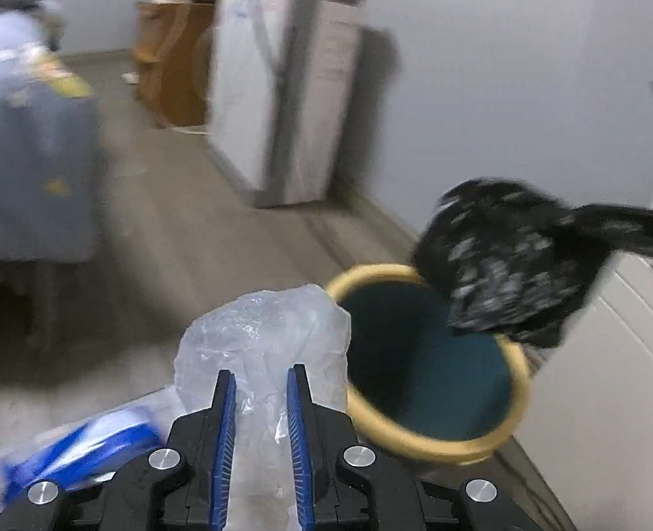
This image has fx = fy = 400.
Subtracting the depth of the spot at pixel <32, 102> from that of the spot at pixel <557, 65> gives 18.7 cm.
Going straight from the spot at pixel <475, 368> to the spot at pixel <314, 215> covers 69.8 cm.
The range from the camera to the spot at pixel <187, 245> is 86.9 cm.
